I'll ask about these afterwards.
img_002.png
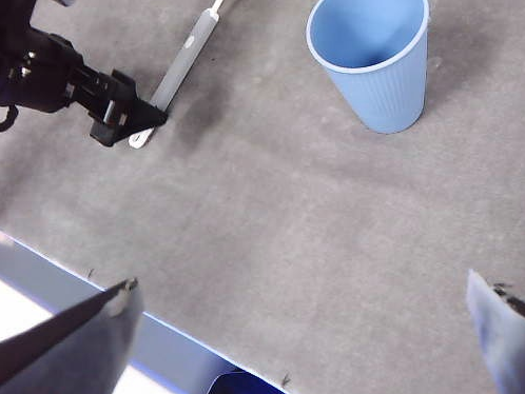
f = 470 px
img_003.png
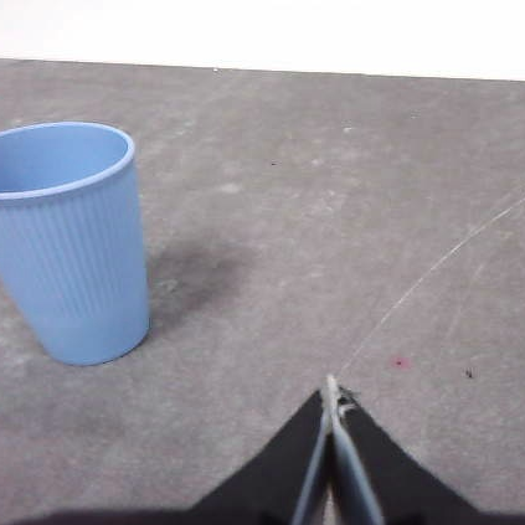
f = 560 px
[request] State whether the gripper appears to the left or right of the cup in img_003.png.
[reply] Right.
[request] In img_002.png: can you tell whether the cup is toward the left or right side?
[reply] Right.
